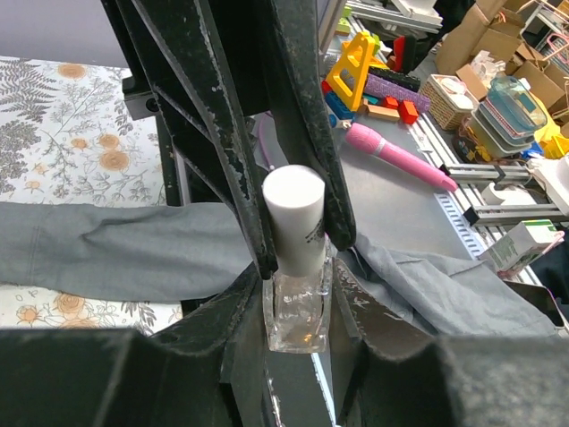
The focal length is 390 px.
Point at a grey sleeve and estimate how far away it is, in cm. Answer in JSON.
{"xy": [162, 254], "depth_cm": 43.7}
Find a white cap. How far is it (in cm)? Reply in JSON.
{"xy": [293, 183], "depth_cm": 9.6}
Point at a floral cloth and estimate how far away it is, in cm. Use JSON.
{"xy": [33, 139], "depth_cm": 52.7}
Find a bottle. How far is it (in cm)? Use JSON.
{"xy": [296, 290], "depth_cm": 11.6}
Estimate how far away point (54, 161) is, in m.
0.516
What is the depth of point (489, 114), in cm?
230.1
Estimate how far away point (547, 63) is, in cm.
319.0
